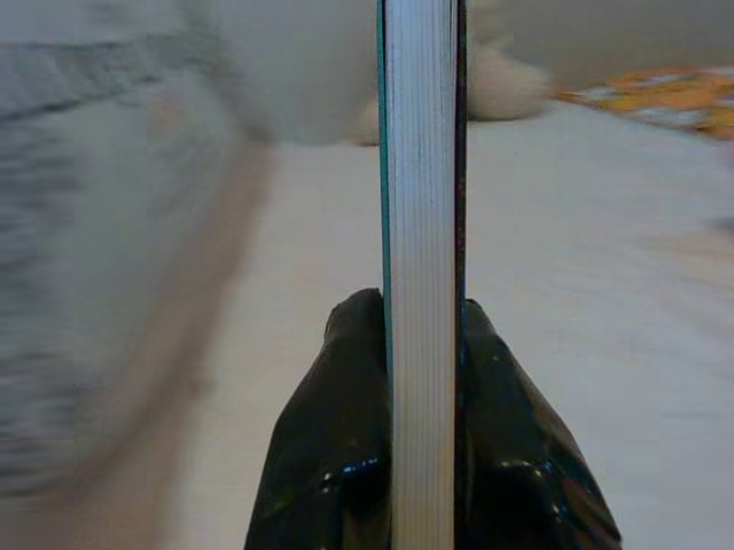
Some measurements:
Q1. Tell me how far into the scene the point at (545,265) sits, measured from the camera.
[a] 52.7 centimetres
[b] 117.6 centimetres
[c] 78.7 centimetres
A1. [a]

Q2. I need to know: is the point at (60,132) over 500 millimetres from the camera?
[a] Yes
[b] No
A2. [b]

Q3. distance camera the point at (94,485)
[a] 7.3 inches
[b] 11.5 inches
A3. [b]

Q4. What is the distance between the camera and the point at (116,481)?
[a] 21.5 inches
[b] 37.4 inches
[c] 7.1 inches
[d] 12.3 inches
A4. [d]

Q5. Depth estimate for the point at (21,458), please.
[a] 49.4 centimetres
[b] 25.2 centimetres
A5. [b]

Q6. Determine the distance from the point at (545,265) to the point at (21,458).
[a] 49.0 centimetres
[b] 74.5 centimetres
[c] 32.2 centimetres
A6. [a]

